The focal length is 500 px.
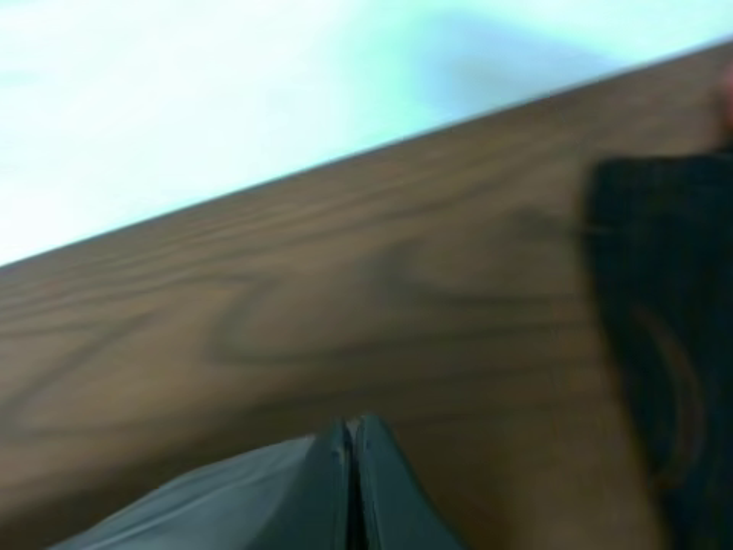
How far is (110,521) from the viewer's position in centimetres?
22.6

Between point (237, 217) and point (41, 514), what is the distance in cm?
17.9

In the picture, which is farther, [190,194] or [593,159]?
[190,194]

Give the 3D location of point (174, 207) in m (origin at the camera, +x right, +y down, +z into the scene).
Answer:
(-0.116, -0.041, 0.294)

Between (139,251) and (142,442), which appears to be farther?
(139,251)

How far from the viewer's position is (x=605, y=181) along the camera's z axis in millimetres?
243

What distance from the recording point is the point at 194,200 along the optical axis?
0.293 m

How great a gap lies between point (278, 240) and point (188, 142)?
70 millimetres

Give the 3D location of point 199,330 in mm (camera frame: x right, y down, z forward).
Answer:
(-89, 29, 260)

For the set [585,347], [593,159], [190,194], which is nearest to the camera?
[585,347]

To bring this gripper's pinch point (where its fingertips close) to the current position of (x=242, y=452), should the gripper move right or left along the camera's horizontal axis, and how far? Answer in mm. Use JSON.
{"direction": "left", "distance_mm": 54}

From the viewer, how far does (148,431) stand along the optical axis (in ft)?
0.795

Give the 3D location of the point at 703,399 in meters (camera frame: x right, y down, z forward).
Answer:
(0.130, 0.048, 0.195)

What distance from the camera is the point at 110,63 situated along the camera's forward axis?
0.704ft

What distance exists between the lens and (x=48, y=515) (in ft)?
0.770

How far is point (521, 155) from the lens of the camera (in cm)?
25.9

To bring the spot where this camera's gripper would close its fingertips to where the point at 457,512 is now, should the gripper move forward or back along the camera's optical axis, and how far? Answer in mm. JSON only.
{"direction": "forward", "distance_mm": 104}

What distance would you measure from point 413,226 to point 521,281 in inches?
2.39

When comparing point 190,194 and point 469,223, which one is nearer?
point 469,223

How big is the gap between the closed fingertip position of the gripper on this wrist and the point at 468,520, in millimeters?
127

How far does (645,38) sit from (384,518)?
275 millimetres

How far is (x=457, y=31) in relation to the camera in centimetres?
23.0

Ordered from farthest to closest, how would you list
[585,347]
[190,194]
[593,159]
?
[190,194], [593,159], [585,347]

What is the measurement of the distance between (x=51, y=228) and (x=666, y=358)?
0.330 meters

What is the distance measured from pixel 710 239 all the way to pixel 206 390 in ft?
0.796

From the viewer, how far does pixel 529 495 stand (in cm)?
19.6

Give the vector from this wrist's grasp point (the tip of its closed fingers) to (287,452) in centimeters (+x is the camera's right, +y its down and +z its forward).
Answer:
(-3.2, 4.6, 12.7)
